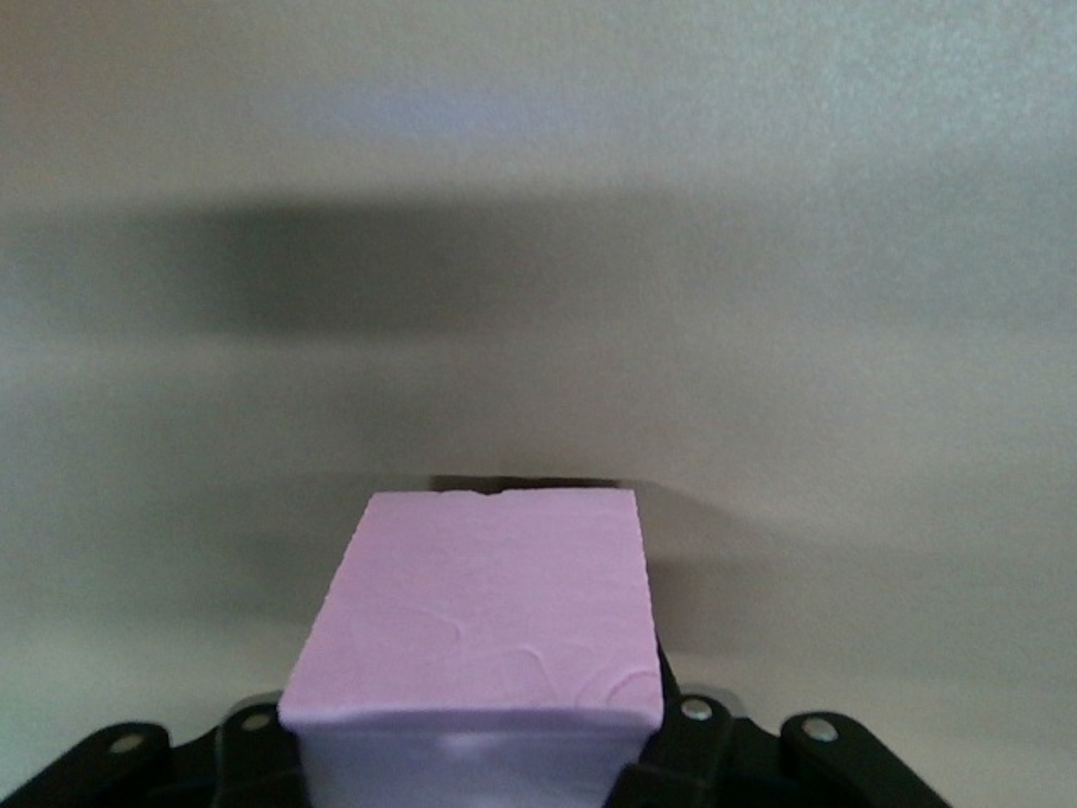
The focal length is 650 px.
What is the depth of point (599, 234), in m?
0.137
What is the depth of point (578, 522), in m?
0.144
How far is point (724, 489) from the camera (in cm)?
15.4
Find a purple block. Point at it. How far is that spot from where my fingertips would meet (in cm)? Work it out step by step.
Where the fingertips would meet: at (499, 643), depth ≈ 16.4 cm
Purple block: at (477, 669), depth ≈ 10.8 cm
Forward = object depth − fingertip depth = 10.8 − 16.4 = -5.6 cm
Right of the fingertips ≈ 0.0 cm
Down from the fingertips ≈ -1.6 cm
Total distance = √(forward² + right² + down²) = √((-5.6)² + 0.0² + (-1.6)²) = 5.8 cm
